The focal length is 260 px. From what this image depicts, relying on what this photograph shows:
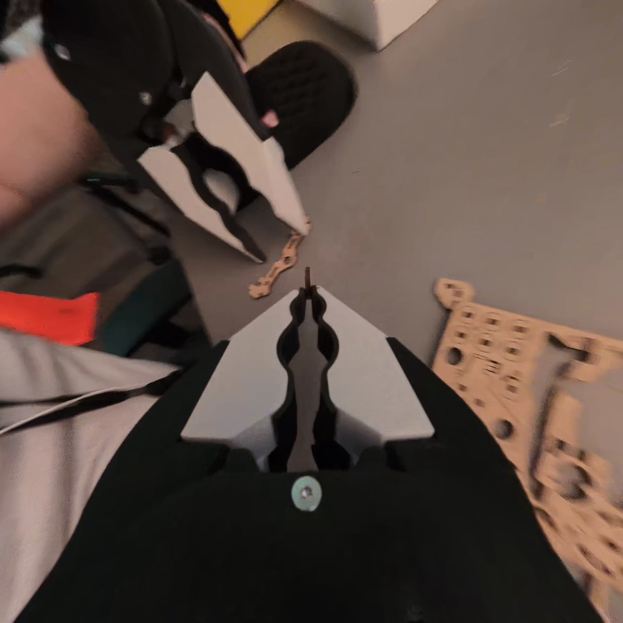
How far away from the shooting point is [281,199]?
0.561 feet

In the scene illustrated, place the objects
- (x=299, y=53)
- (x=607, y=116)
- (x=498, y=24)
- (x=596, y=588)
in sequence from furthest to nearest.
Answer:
(x=299, y=53), (x=498, y=24), (x=607, y=116), (x=596, y=588)

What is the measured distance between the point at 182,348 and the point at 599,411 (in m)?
0.448

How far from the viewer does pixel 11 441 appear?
0.189m

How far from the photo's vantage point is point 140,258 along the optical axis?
1.405 metres

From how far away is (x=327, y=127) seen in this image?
8.69 inches

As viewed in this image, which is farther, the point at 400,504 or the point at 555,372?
the point at 555,372

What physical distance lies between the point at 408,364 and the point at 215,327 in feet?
0.573

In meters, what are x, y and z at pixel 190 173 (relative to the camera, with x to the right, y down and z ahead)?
(-0.079, -0.090, 0.171)

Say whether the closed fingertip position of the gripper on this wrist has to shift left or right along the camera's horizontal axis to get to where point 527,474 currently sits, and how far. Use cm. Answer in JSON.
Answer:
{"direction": "right", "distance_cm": 10.4}

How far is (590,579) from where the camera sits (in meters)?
0.110

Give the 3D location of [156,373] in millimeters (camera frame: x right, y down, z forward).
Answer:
(-185, 74, 311)

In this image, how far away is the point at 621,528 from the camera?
0.357ft

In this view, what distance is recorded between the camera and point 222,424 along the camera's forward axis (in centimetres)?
6.7

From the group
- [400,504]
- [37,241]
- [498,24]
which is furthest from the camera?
[37,241]

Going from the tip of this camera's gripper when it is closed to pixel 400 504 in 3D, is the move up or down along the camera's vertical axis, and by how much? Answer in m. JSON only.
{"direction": "down", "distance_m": 0.049}

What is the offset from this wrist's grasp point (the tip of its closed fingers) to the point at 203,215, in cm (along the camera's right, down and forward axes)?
(-7.5, -5.5, 3.2)

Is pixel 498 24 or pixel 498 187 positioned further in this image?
pixel 498 24

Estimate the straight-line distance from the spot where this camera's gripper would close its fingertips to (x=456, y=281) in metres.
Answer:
0.089

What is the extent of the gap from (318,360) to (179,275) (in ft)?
1.069

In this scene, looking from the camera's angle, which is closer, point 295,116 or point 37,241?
point 295,116

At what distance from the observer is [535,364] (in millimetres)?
134

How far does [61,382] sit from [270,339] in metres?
0.277

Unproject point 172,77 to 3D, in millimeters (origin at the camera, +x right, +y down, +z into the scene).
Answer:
(-74, -124, 139)

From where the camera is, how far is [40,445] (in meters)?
0.197

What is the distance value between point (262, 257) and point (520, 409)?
190mm

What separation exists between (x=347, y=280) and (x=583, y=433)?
0.144m
